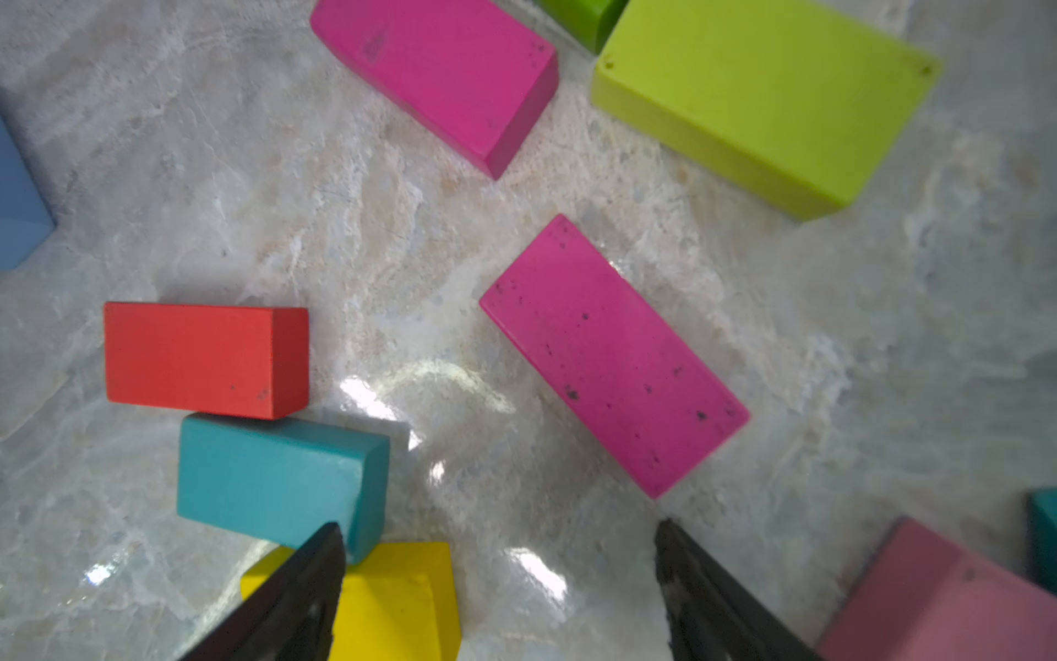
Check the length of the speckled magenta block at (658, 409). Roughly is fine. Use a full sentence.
The estimate for the length of the speckled magenta block at (658, 409) is 61 mm.
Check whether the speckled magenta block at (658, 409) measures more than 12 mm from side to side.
yes
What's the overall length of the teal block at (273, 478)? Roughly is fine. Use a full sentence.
From one end to the other, the teal block at (273, 478) is roughly 62 mm.
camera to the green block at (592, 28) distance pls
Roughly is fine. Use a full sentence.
The camera sees the green block at (592, 28) at a depth of 88 mm.
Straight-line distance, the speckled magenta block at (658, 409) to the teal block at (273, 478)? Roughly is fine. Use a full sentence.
The speckled magenta block at (658, 409) and the teal block at (273, 478) are 106 mm apart.
